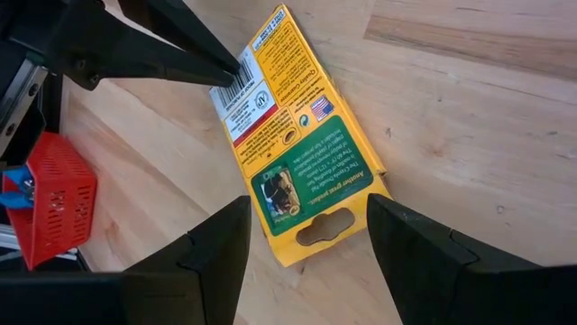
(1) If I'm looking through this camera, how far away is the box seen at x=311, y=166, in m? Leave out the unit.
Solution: 0.14
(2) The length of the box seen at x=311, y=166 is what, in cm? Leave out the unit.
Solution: 11
